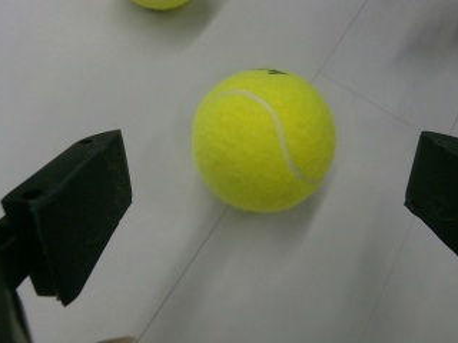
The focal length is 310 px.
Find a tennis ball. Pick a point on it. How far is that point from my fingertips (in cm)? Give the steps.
Where the fingertips would meet: pixel (262, 158), depth ≈ 10.8 cm
Tennis ball: pixel (262, 130), depth ≈ 11.6 cm
Ahead = object depth − fingertip depth = 11.6 − 10.8 = 0.8 cm
Right of the fingertips ≈ 0.0 cm
Down from the fingertips ≈ -1.1 cm
Distance = √(ahead² + right² + down²) = √(0.8² + 0.0² + (-1.1)²) = 1.4 cm
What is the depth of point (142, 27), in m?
0.203
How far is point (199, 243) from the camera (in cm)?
16.1
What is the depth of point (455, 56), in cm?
22.1
